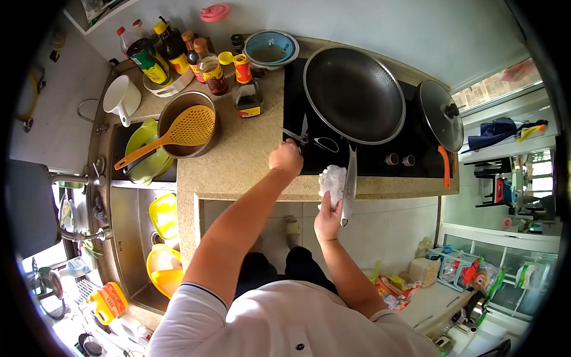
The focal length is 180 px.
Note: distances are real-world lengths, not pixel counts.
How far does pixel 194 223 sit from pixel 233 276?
305mm

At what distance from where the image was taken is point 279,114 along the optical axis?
1.844 ft

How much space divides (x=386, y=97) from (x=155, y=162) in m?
0.866

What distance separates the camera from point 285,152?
0.454 metres

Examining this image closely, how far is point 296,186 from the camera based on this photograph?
55.8cm

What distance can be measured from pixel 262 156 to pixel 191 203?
0.894 ft

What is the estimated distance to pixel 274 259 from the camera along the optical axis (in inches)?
51.03

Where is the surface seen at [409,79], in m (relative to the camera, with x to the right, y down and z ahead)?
(0.573, -0.458, 0.644)

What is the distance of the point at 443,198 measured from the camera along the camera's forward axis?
59.74 inches

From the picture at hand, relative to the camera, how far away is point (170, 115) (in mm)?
419

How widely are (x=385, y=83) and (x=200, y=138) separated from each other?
623 millimetres

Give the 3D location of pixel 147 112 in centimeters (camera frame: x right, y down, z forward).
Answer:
(-53.7, -24.1, 50.8)

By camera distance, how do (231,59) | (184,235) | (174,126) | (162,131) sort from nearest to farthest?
(231,59), (162,131), (174,126), (184,235)

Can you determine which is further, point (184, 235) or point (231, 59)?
point (184, 235)

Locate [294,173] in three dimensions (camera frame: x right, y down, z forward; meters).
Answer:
(0.013, -0.006, 0.454)

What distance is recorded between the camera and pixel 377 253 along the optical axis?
4.608ft

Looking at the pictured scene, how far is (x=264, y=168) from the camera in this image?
1.798 feet

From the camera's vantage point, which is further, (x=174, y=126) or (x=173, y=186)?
(x=173, y=186)

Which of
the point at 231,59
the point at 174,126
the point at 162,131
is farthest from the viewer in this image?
the point at 174,126

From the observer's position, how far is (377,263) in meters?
1.303

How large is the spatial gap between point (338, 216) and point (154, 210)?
30.62 inches

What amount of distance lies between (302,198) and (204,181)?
1.007 ft
